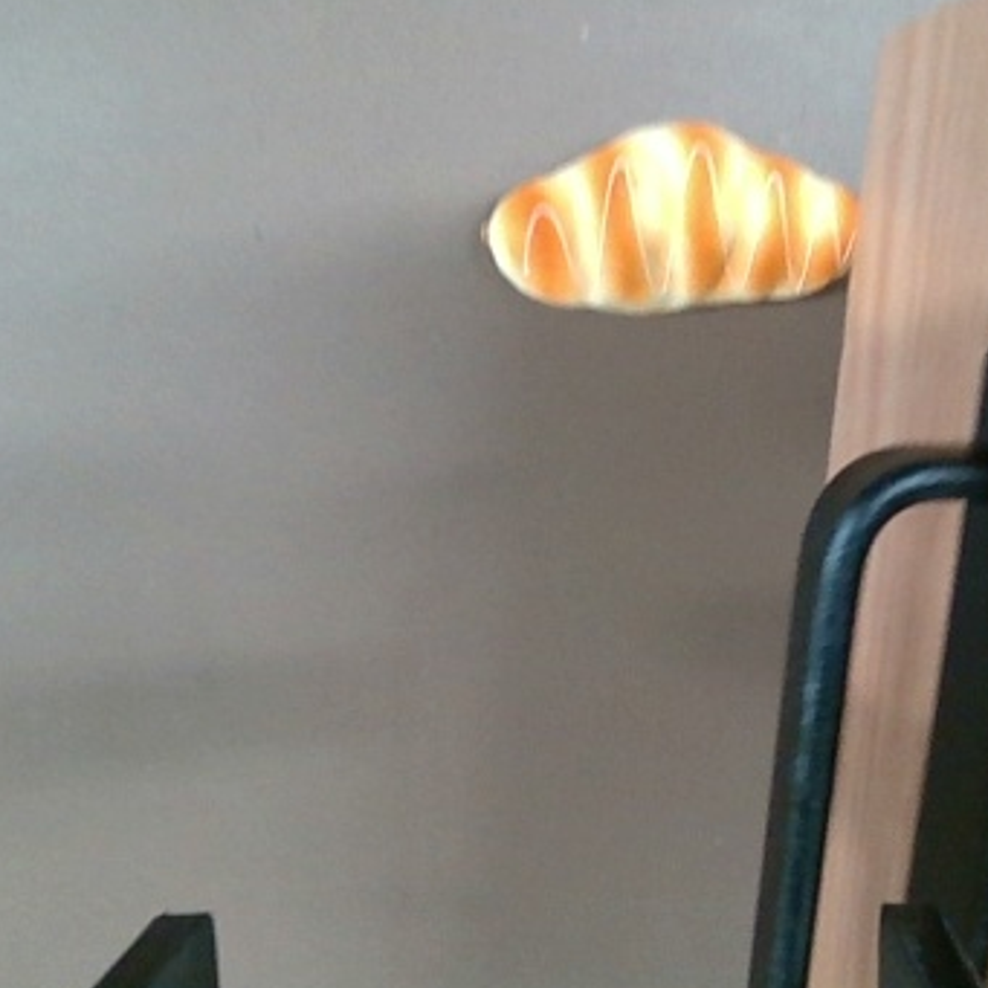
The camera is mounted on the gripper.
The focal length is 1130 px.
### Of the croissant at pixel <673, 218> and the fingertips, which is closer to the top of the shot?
the croissant at pixel <673, 218>

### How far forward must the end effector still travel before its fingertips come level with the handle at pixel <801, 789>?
0.017 meters

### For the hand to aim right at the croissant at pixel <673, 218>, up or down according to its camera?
up

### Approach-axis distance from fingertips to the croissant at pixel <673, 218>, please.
0.236 meters

